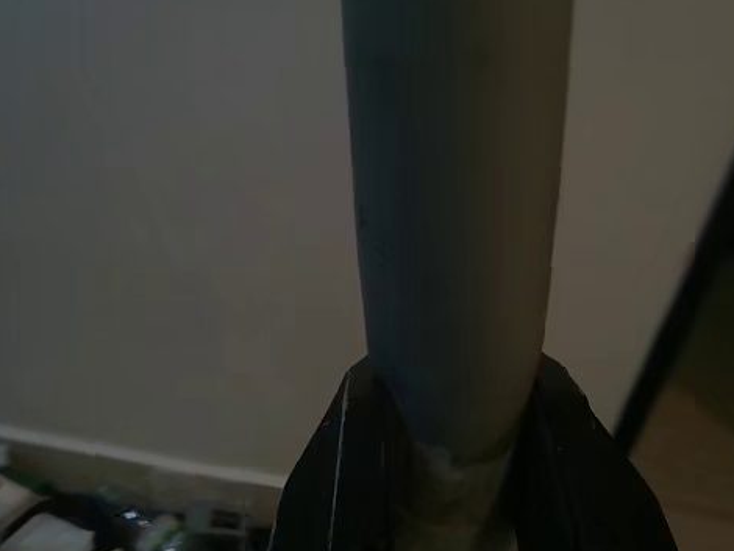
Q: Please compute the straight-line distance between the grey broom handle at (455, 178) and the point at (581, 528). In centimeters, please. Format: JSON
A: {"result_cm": 3.9}
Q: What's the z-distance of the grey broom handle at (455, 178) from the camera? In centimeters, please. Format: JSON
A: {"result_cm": 6.4}
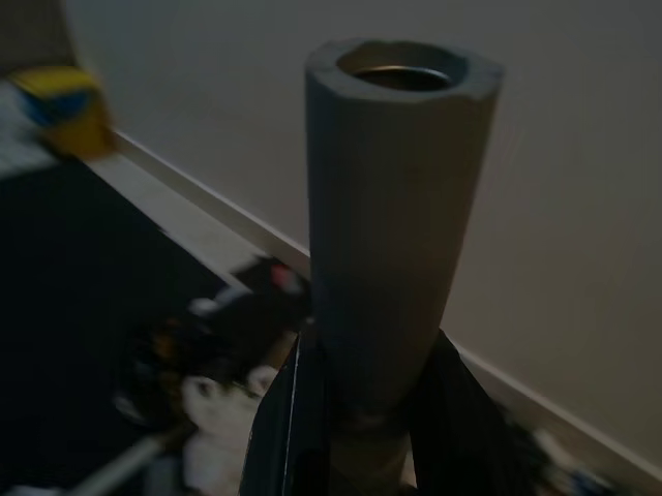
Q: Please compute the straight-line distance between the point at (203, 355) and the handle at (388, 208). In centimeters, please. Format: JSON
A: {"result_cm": 80.1}
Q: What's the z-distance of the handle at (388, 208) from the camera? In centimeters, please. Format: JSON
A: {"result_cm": 6.0}
